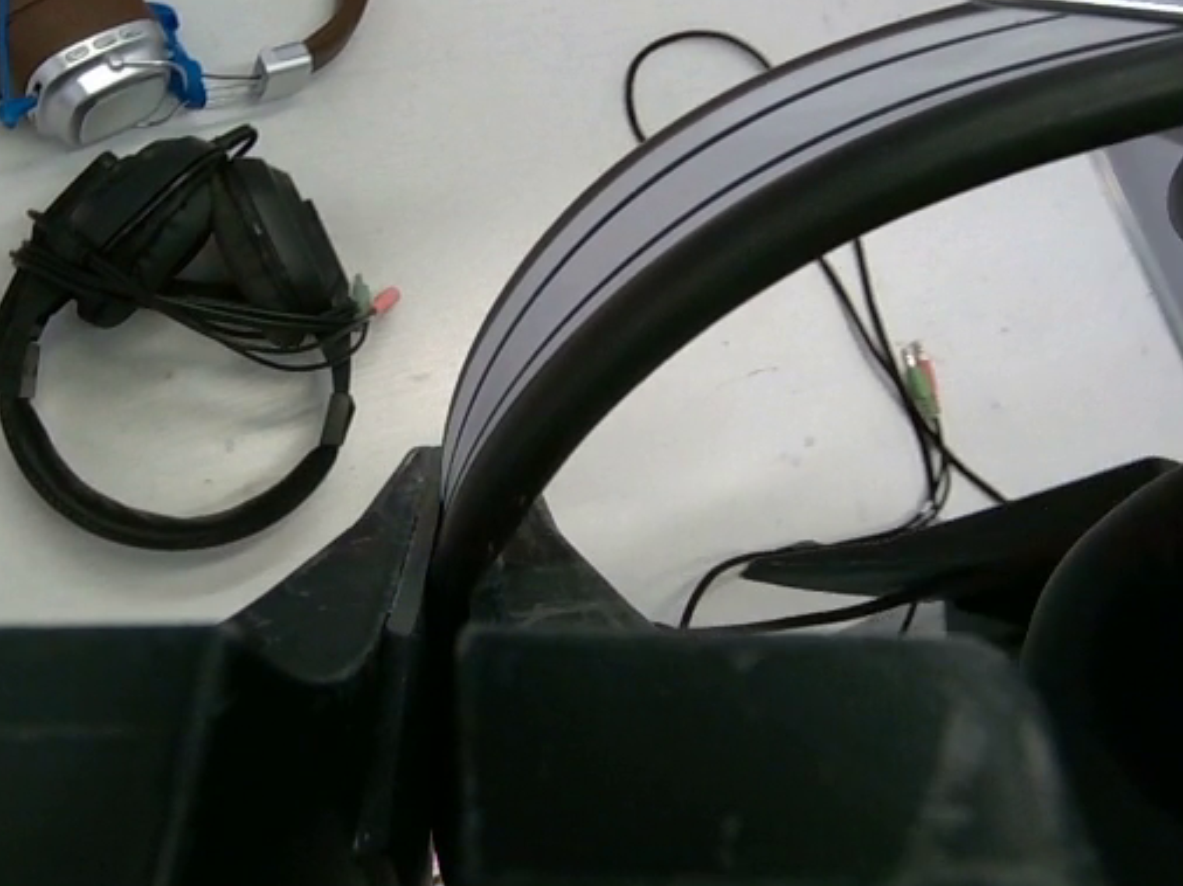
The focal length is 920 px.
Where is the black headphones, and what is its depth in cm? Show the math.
Location: (111, 244)
Edge pixels: (72, 183), (277, 519)
Span in the image = sqrt((277 - 72)^2 + (519 - 183)^2) = 394 px
True span ≈ 17.1 cm
Distance from the camera = focal length * true span / span in the image = 920 * 17.1 / 394 = 39.9 cm
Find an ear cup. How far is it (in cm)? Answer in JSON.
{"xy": [1144, 653], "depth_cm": 15.4}
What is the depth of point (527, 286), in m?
0.107
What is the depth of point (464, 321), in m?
0.498
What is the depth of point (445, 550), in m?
0.096
